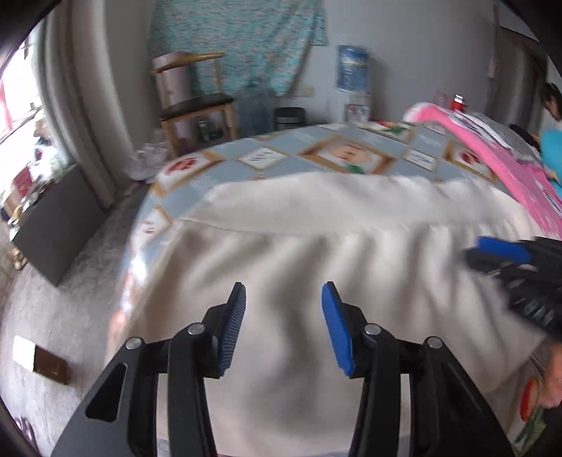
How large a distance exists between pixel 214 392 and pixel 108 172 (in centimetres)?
166.1

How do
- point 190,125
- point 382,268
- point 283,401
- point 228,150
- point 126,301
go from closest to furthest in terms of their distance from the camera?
point 283,401
point 382,268
point 126,301
point 228,150
point 190,125

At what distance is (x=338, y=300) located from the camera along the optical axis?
9.8cm

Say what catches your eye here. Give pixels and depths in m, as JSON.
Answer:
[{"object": "tablecloth", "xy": [197, 186], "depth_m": 0.288}, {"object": "cream garment", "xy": [316, 246], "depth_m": 0.169}]

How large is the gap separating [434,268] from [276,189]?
0.166 meters

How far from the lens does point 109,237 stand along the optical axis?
2.896ft

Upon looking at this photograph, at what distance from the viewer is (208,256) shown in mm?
168

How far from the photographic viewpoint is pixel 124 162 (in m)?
1.119

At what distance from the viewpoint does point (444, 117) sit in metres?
0.450

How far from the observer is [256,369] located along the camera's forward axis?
0.111 m

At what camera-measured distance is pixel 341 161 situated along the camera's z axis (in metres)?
0.318

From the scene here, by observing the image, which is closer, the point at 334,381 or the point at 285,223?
the point at 334,381

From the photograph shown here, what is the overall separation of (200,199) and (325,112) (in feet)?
5.789

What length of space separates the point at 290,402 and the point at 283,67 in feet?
6.068

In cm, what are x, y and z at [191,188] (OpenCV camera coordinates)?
(-12.8, -7.0, 28.7)

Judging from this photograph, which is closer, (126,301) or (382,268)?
(382,268)

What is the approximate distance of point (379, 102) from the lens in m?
1.526

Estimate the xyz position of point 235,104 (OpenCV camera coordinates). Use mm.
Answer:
(-337, -985, 1369)
